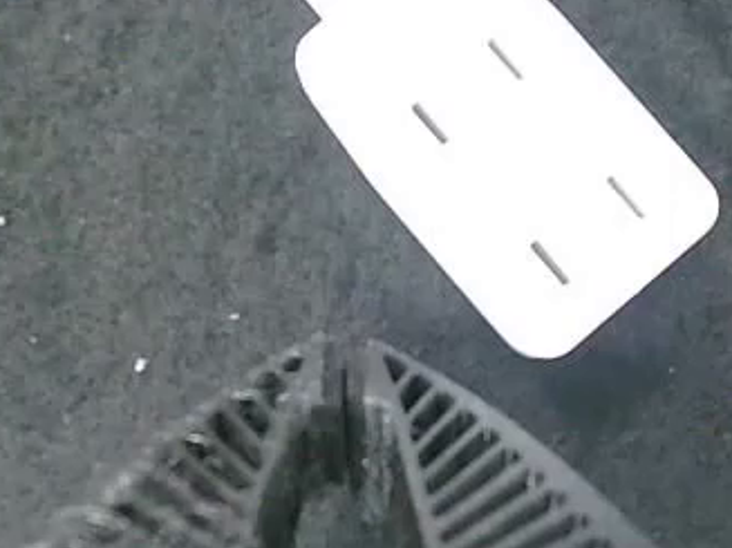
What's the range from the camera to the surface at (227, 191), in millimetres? roughly 138mm
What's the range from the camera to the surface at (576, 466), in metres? roughly 0.13m
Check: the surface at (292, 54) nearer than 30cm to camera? yes
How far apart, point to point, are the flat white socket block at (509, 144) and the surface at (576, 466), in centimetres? roughly 4cm
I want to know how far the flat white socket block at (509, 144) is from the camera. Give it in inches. roughly 5in
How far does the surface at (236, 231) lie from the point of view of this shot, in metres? roughly 0.14m
